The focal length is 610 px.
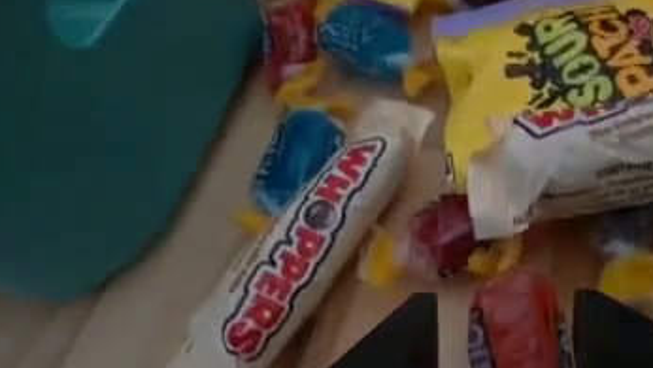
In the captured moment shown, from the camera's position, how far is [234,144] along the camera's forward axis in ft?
0.607

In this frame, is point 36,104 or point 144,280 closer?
point 36,104

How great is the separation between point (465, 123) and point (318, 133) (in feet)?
0.135

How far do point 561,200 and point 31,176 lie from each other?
10.6 cm

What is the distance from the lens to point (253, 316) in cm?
12.7

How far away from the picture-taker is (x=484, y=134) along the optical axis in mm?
137

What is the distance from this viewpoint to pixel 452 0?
0.183 m

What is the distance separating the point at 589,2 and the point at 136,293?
14.0cm

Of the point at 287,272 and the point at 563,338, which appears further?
the point at 287,272

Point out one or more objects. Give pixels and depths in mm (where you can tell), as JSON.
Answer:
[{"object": "yellow packet", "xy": [648, 83]}, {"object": "red wrapped sweet", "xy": [518, 355], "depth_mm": 108}]

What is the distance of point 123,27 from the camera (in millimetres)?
145

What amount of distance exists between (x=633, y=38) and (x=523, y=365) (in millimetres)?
80

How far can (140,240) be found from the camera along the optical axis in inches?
6.57

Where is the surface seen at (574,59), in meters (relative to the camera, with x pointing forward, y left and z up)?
(0.138, -0.058, 0.030)

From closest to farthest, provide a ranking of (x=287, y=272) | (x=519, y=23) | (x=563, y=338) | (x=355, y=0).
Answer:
(x=563, y=338)
(x=287, y=272)
(x=519, y=23)
(x=355, y=0)

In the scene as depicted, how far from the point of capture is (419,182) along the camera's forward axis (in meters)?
0.153

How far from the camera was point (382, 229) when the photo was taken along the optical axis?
0.141m

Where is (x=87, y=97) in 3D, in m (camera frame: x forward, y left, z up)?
(0.140, 0.049, 0.018)
